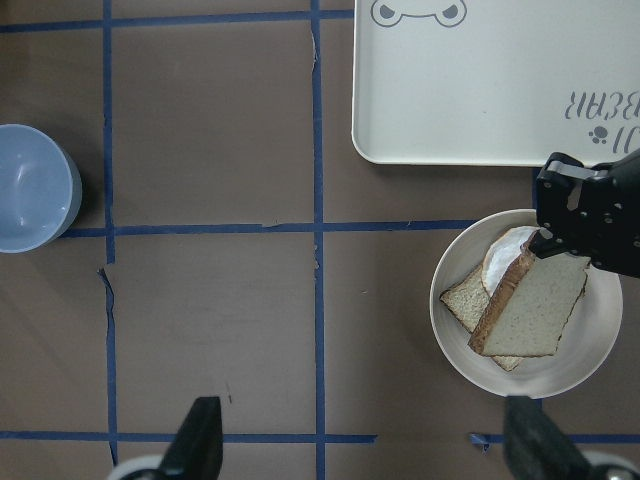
- How far is the plate located at (x=592, y=329) from me, looking through this camera (centimeters)? Round it. Tell me briefly.
- 50 centimetres or so.
- What lateral offset separates the plate located at (x=592, y=329) from the gripper's fingertips (centimeters)? Round it. Tell me briefly.
- About 27 centimetres to the right.
